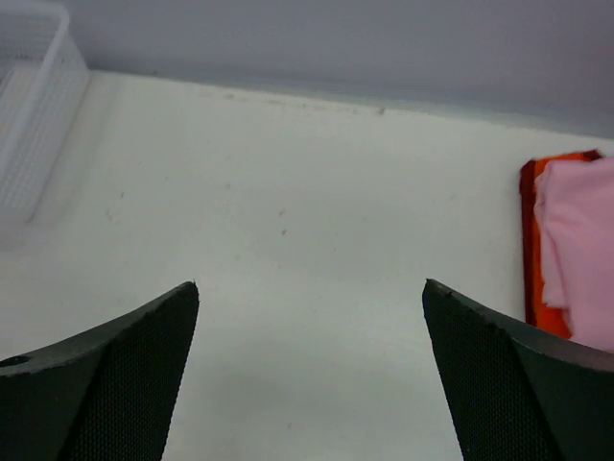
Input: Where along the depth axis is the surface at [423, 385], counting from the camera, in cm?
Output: roughly 43.0 cm
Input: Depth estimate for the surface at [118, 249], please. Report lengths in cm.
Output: roughly 53.9 cm
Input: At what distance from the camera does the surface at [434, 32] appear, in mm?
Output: roughly 409 mm
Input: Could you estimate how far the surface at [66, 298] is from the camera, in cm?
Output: roughly 52.7 cm
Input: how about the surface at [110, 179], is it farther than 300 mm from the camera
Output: yes
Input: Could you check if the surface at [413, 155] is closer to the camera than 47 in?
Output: yes
